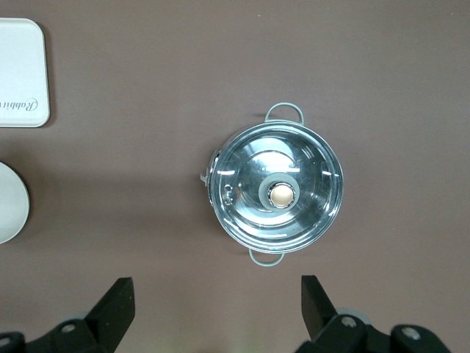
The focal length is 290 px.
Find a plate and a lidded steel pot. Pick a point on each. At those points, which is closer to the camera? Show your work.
Plate: at (11, 201), depth ≈ 62.9 cm
Lidded steel pot: at (275, 188), depth ≈ 46.2 cm
Depths: 46.2 < 62.9
Closer: lidded steel pot
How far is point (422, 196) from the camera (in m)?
0.653
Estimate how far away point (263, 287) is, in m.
0.677
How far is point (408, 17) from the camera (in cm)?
60.1
